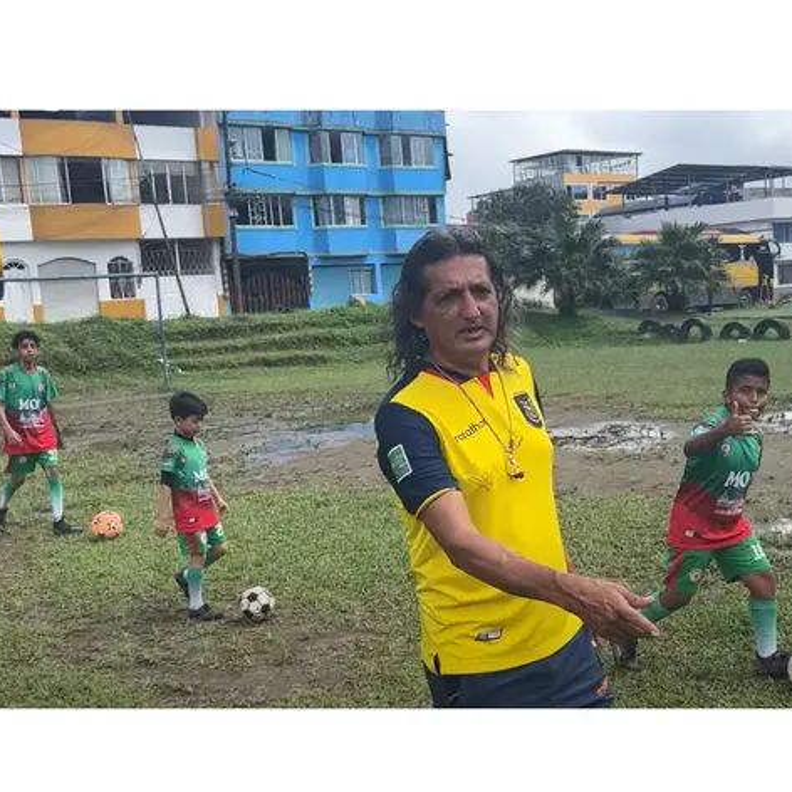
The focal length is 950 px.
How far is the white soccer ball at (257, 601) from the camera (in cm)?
427.7
